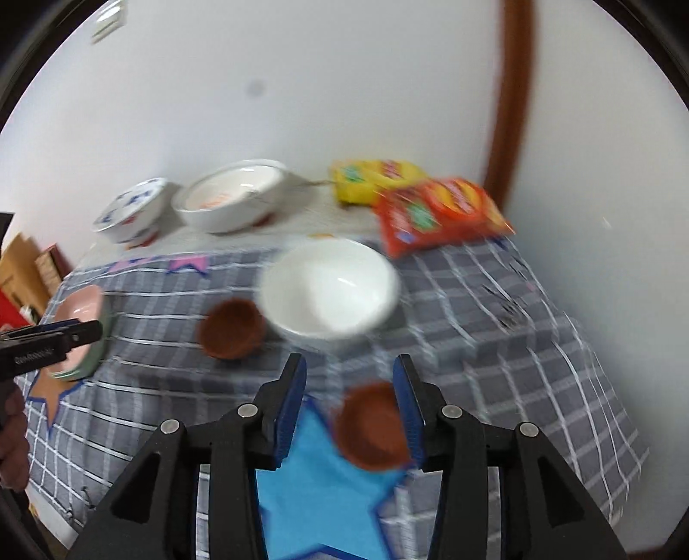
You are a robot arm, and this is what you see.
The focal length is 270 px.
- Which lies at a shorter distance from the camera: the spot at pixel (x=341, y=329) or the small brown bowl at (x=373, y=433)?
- The small brown bowl at (x=373, y=433), by the look of it.
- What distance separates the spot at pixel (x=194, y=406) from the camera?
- Maybe 20.3 centimeters.
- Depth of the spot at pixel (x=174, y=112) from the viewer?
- Somewhere near 34.0 centimeters.
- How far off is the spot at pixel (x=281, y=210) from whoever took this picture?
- Approximately 42.7 centimeters.
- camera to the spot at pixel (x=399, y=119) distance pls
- Somewhere near 42.6 centimeters.
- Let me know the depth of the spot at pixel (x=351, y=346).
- I'd estimate 24.9 centimeters.
